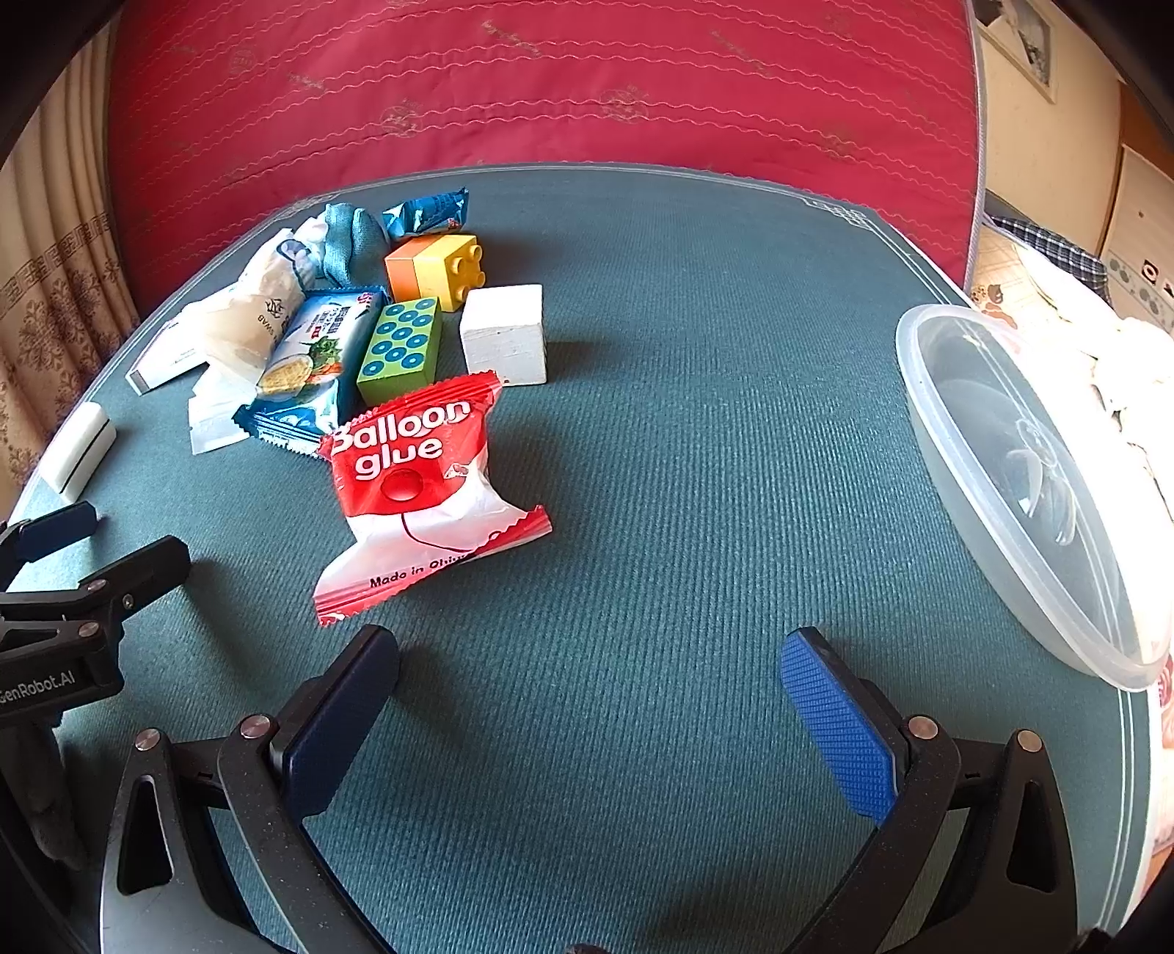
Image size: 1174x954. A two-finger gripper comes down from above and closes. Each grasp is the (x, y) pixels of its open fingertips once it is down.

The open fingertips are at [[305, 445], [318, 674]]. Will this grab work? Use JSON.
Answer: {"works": false, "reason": "slips"}

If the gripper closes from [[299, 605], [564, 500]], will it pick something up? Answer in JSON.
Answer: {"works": true}

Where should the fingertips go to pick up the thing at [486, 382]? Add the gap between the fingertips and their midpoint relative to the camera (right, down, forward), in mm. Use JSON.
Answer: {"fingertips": [[324, 530], [536, 466]], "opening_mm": 71, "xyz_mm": [-49, 0, 132]}

